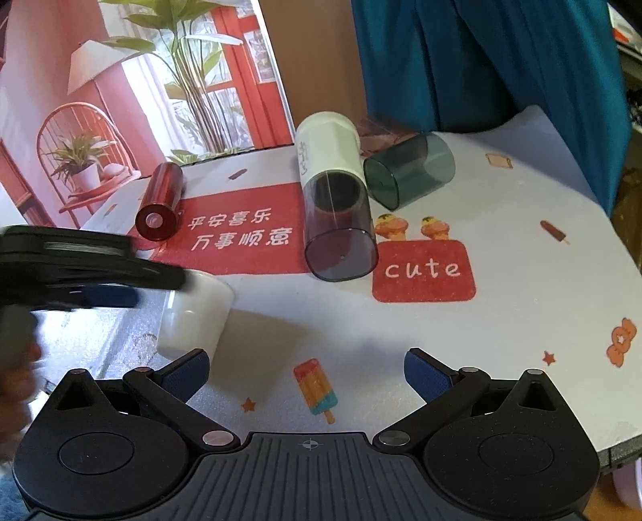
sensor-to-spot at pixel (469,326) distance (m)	0.210
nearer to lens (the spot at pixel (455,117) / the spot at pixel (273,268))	spot at pixel (273,268)
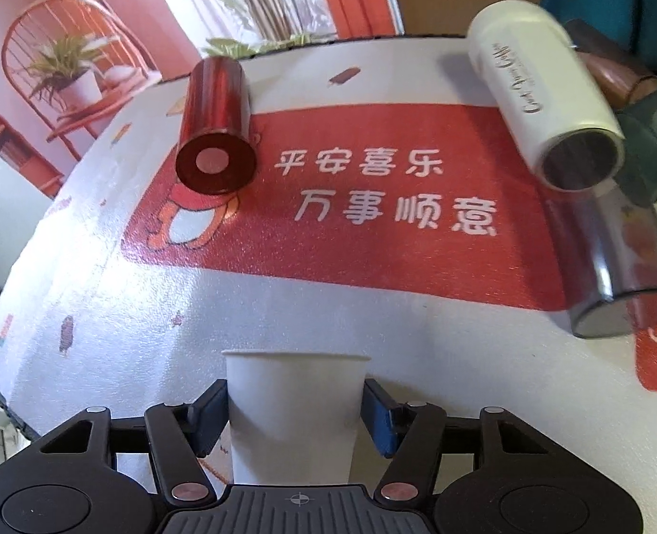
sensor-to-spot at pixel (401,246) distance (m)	0.210
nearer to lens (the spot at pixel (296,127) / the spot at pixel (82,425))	spot at pixel (82,425)
